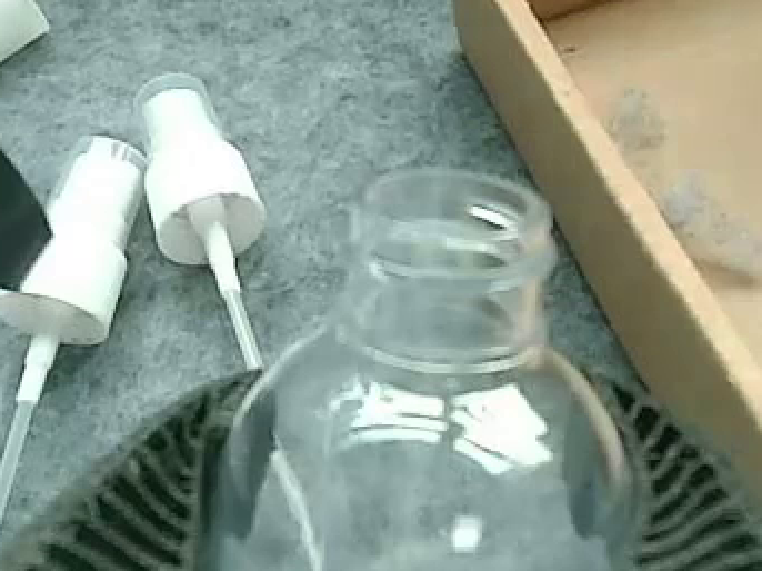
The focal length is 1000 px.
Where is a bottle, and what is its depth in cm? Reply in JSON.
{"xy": [416, 547], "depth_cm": 9.0}
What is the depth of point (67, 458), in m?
0.20
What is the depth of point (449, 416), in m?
0.10
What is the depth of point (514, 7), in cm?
19.5
